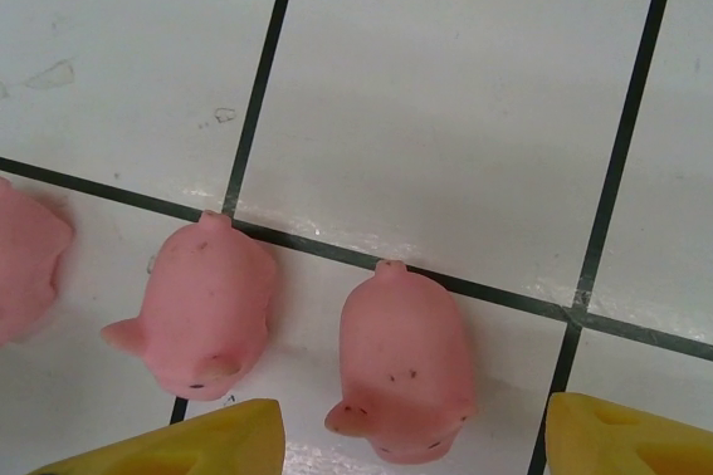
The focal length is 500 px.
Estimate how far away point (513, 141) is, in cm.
13.2
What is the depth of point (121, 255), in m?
0.146
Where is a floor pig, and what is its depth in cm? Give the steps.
Position in the image: (403, 360)
Edge pixels: (392, 461), (421, 275)
Apparent span = √((421 − 392)² + (461 − 275)²) = 188 px
Physical span ≈ 4.3 cm
Depth = focal length × physical span ÷ apparent span = 500 × 4.3 ÷ 188 = 11.4 cm
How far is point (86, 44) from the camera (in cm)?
14.8
